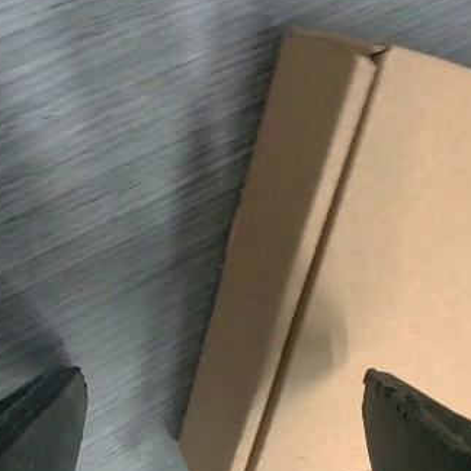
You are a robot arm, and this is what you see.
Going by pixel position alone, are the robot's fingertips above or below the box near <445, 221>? below
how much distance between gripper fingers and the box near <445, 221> 0.073 m
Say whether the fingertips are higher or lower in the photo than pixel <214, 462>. higher
